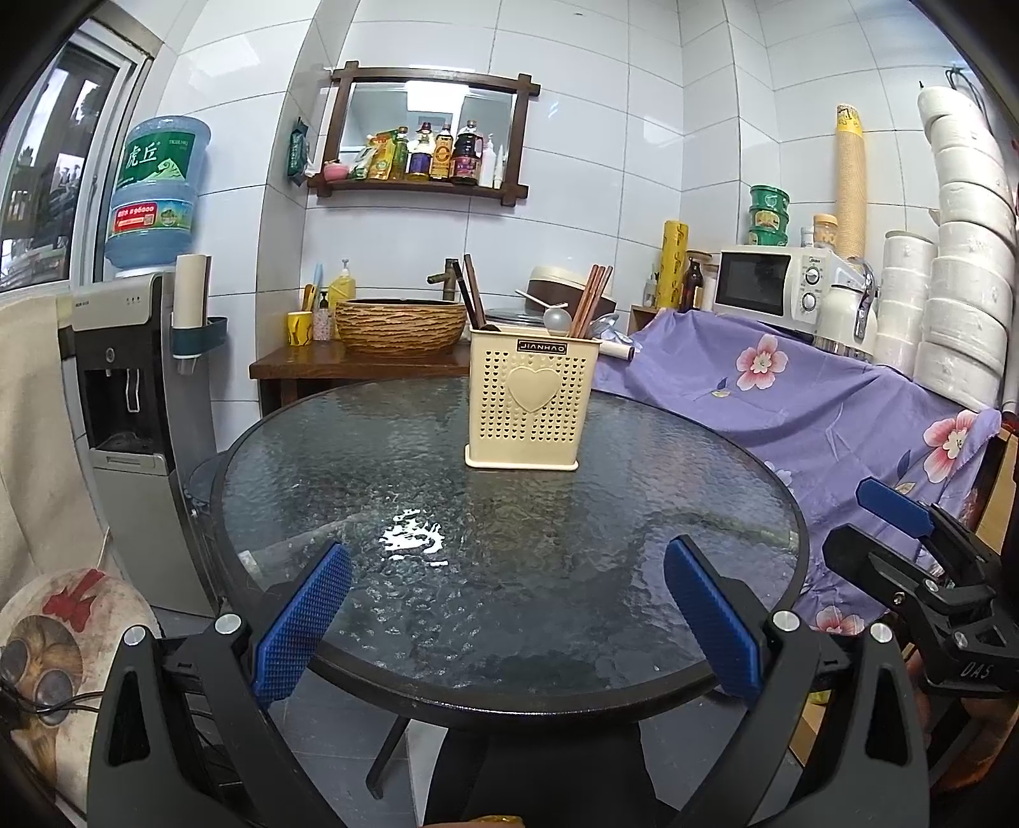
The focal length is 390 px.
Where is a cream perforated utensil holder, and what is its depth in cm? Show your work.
Location: (528, 381)
Opposite edges: (528, 468), (535, 330)
Size in the image = sqrt((535 - 528)^2 + (468 - 330)^2) = 138 px
Actual size: about 15.9 cm
Distance from the camera = focal length * actual size / size in the image = 390 * 15.9 / 138 = 44.9 cm
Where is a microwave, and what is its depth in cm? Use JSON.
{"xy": [772, 286], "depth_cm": 89.2}
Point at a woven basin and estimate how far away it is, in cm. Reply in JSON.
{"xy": [373, 326], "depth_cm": 92.5}
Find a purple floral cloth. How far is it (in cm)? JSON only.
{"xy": [826, 421], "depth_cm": 62.4}
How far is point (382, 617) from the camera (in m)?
0.226
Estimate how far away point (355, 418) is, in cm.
56.6
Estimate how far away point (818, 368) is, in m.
0.677
